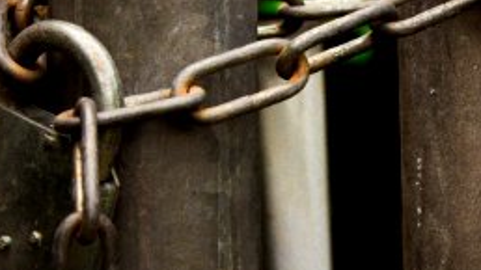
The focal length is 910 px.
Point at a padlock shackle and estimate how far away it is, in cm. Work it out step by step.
Location: (88, 66)
Edge pixels: (45, 21), (118, 148)
Size in pixels = sqrt((118 - 45)^2 + (148 - 21)^2) = 146 px
True size ≈ 5.2 cm
Depth = focal length * true size / size in pixels = 910 * 5.2 / 146 = 32.4 cm
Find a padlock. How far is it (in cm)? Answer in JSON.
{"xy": [28, 177], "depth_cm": 33.1}
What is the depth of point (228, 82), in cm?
34.8
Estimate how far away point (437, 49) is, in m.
0.38
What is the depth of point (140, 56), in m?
0.35
